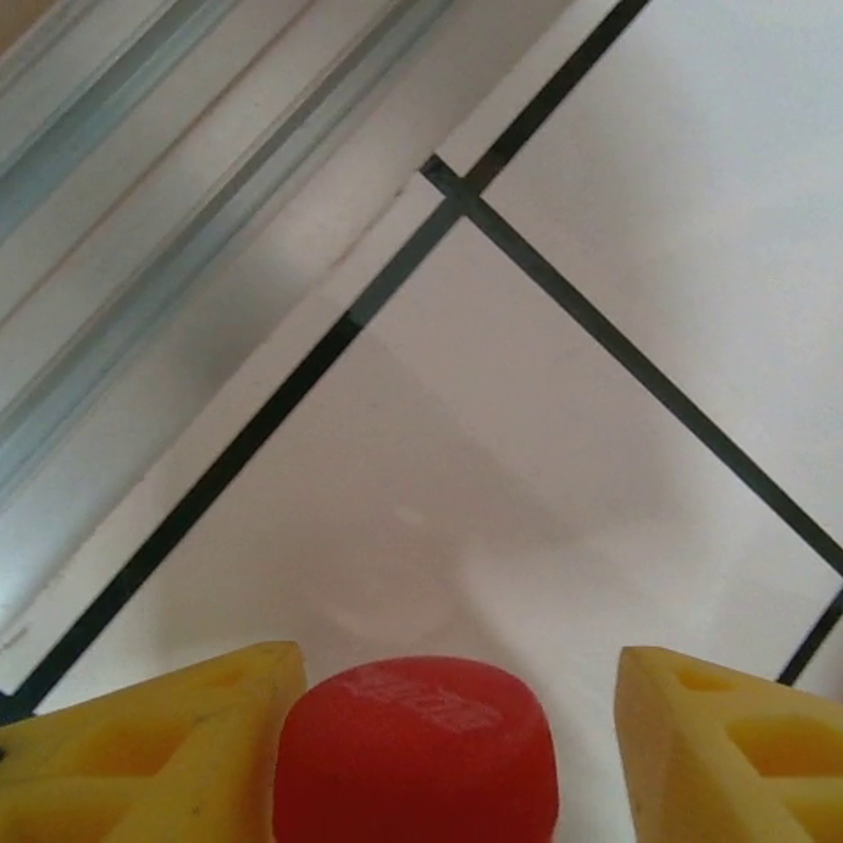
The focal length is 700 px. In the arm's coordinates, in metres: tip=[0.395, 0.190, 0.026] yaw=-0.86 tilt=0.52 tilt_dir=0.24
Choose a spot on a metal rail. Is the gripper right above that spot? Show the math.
Metal rail: pixel (100, 229)
Spot straight below the gripper: (460, 678)
Offset right in the picture: about -0.048 m
Offset up in the picture: about 0.062 m
Picture right, in the arm's axes = (cos(yaw), sin(yaw)) = (cos(-0.86), sin(-0.86)) = (0.652, -0.758)
Picture up, in the arm's axes = (-sin(yaw), cos(yaw)) = (0.758, 0.652)
Move = offset right * picture right + offset up * picture up = -0.048 * (0.652, -0.758) + 0.062 * (0.758, 0.652) = (0.016, 0.077) m
Goal = tip + move = (0.395, 0.190) + (0.016, 0.077) = (0.411, 0.267) m
Distance to move = sqrt(0.016^2 + 0.077^2) = 0.079 m
Lined up (within 0.02 m)? 0.079 >= 0.02, so no
